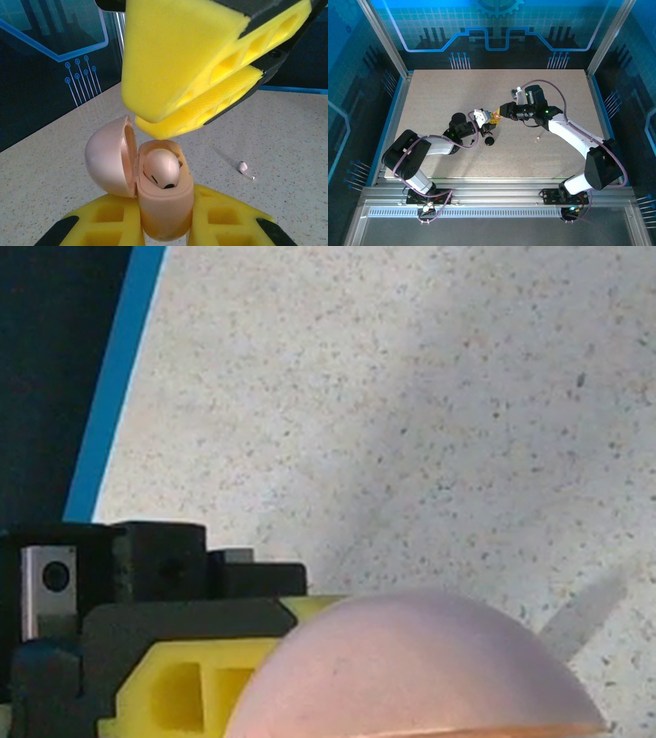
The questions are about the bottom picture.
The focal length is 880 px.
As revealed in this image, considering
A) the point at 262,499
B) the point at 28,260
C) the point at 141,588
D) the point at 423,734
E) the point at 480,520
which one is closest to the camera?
the point at 423,734

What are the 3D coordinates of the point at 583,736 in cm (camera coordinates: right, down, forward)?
(2.8, 2.7, 9.7)

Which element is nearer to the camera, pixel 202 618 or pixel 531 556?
pixel 202 618

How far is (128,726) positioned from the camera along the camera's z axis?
0.14m

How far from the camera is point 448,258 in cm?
39.7

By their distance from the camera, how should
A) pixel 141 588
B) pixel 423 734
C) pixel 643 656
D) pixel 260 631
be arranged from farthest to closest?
pixel 643 656 → pixel 141 588 → pixel 260 631 → pixel 423 734

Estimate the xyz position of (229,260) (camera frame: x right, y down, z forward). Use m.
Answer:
(-0.063, -0.148, 0.557)

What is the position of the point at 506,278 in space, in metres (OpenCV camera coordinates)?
(0.074, -0.089, 0.366)

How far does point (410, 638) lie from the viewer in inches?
3.67

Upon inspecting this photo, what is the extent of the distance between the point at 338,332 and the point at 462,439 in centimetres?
11.2

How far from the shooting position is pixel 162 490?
0.58 m

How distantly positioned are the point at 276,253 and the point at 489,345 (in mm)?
191

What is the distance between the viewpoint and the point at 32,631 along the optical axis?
16.3cm

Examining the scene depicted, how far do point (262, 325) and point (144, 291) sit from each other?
206 millimetres

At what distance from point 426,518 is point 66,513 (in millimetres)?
449

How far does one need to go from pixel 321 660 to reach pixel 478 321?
301 millimetres

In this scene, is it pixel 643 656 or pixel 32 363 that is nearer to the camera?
pixel 643 656

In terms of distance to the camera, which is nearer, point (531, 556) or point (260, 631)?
point (260, 631)

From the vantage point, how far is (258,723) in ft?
0.33

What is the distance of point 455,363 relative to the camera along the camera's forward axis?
383 millimetres

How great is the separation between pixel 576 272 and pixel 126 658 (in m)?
0.26

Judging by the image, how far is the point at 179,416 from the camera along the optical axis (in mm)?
578

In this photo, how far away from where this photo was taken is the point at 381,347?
0.42 m
